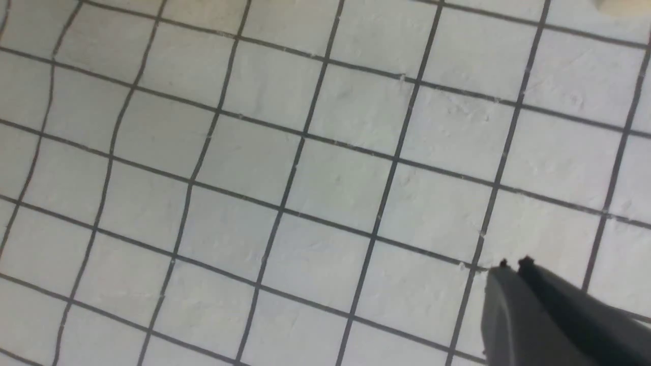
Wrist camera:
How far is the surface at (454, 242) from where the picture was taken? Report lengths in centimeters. Looking through the camera, the surface at (454, 242) is about 22 centimeters away.
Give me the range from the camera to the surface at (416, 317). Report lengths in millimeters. From where the picture was taken, the surface at (416, 317) is about 217 millimeters away.
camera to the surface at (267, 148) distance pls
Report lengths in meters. The surface at (267, 148) is at a depth of 0.24 meters.
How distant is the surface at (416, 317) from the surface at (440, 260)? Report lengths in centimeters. The real-world distance between the surface at (440, 260) and the surface at (416, 317) is approximately 3 centimeters.
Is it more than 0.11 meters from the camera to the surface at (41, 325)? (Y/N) Y
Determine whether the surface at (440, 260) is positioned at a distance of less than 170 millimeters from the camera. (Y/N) N
